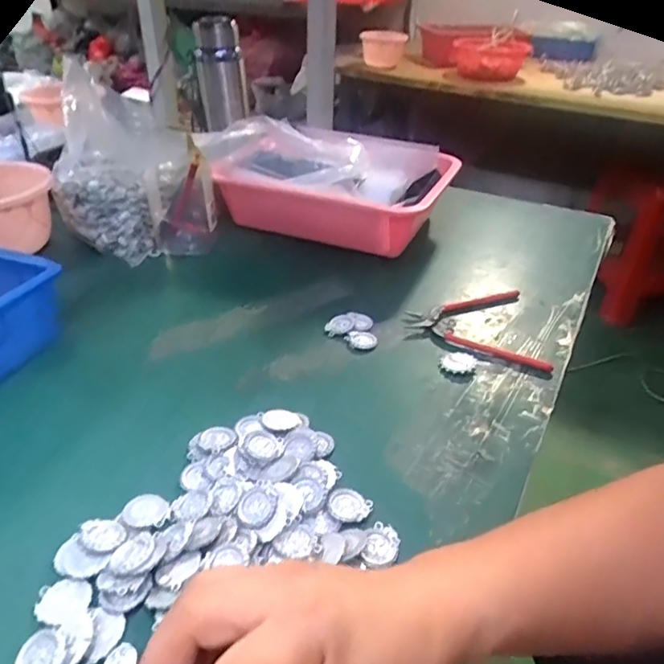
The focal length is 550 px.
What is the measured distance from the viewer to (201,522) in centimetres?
36.1

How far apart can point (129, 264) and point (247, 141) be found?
21.8cm

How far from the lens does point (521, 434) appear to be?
0.451 meters

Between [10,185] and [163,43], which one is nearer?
[10,185]

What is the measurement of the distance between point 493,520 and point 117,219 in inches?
21.01

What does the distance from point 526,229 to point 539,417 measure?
42.9 centimetres

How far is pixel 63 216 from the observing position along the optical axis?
2.213ft

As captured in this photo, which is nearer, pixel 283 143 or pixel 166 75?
pixel 283 143

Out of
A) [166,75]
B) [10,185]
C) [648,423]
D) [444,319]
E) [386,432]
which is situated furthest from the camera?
[648,423]

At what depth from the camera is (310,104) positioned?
2.629ft

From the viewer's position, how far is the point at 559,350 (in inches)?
21.44

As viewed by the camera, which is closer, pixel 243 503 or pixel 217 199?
pixel 243 503

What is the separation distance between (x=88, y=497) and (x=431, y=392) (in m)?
0.294

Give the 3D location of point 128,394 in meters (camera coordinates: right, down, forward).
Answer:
(-0.191, 0.058, 0.514)

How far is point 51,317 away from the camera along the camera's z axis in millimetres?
533

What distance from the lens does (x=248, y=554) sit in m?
0.338

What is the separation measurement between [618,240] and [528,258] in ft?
5.979

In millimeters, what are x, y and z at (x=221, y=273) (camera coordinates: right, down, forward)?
(-140, -74, 692)

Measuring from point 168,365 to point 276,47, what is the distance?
5.178 feet

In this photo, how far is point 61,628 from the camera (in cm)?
31.0

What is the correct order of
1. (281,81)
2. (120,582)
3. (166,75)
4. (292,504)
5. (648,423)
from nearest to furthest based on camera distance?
(120,582), (292,504), (166,75), (648,423), (281,81)

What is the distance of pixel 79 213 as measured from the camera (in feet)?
2.162

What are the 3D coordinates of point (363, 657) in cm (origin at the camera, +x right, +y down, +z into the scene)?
(1.2, 12.0, 20.2)
